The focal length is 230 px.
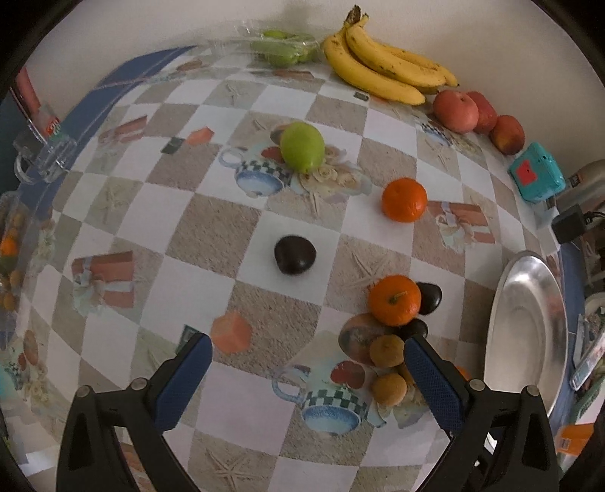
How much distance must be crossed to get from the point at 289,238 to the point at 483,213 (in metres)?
0.237

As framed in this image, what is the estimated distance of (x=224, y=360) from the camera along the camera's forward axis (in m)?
0.148

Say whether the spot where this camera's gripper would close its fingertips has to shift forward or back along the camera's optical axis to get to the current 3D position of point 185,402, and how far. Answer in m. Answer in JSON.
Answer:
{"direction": "back", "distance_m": 0.058}

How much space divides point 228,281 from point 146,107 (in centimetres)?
28.5

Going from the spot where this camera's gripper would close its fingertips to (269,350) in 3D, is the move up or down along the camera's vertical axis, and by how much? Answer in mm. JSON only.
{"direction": "down", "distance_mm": 24}

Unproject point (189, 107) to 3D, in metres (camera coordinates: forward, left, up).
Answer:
(0.211, 0.145, 0.198)

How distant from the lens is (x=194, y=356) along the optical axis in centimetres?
8.7

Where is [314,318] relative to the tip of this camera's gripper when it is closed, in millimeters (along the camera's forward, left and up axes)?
(35, -6, -2)

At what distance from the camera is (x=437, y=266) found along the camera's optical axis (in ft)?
0.621

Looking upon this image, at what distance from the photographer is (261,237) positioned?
0.178m

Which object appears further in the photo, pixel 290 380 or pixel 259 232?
pixel 259 232

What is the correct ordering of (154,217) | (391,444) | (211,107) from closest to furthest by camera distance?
1. (391,444)
2. (154,217)
3. (211,107)

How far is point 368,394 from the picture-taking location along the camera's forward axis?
0.152 metres

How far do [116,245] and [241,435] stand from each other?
0.632 feet

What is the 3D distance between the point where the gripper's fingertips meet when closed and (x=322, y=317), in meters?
0.038

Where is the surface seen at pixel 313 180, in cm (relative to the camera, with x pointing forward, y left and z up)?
(19.9, -0.6, 7.7)

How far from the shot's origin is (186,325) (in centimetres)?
15.2

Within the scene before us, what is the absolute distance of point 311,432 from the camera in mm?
139

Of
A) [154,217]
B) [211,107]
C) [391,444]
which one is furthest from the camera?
[211,107]

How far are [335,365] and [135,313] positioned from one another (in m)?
0.163

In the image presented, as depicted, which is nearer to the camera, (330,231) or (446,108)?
(330,231)

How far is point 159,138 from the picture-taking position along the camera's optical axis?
0.197 m

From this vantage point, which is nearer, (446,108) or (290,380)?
(290,380)

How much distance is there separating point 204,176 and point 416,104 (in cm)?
29.8

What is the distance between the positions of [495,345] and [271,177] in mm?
283

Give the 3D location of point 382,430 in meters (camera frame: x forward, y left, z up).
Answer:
(0.144, -0.060, -0.130)

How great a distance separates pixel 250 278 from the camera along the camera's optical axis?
6.61 inches
